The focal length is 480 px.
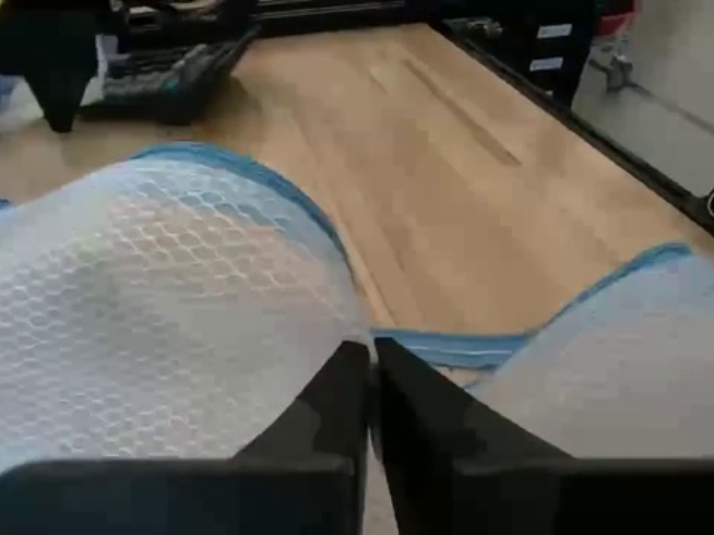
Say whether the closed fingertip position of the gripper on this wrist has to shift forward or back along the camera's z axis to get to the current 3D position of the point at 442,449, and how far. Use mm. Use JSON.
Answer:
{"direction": "back", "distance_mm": 47}

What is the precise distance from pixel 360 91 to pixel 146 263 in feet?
1.19

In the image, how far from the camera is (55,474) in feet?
0.11

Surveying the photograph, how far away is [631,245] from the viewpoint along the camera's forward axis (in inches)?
11.00

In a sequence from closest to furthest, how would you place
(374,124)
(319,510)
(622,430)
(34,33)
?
(319,510) → (622,430) → (34,33) → (374,124)

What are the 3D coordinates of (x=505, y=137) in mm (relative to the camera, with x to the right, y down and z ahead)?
(111, -99, 373)

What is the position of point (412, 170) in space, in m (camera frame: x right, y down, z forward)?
(0.038, -0.067, 0.336)

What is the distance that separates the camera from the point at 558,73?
0.65 metres

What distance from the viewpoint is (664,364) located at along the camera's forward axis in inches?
8.54

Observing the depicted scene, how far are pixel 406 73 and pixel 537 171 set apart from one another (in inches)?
7.52

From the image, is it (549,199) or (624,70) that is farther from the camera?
(624,70)

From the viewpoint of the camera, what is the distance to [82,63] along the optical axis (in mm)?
297

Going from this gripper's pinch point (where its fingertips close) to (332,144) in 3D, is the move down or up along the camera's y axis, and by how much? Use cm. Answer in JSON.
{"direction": "up", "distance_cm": 11.2}

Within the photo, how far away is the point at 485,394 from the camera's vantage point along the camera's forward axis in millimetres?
204

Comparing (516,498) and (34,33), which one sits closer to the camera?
(516,498)

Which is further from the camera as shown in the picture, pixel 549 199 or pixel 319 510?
pixel 549 199

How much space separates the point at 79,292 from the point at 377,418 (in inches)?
2.98

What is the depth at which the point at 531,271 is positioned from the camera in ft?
0.86

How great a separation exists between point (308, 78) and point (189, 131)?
0.14 m

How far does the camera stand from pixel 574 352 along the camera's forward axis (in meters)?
0.22

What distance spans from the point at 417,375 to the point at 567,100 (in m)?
0.70

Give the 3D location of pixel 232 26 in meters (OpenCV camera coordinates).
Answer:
(-0.137, -0.265, 0.521)

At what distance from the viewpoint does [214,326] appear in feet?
0.37

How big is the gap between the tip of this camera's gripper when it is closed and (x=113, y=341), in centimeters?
6.1

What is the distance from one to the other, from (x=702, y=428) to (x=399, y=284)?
5.50 inches

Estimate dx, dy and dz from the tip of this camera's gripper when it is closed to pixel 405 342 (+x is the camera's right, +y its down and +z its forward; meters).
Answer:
(0.019, 0.014, 0.113)

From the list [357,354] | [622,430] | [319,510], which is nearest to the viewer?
[319,510]
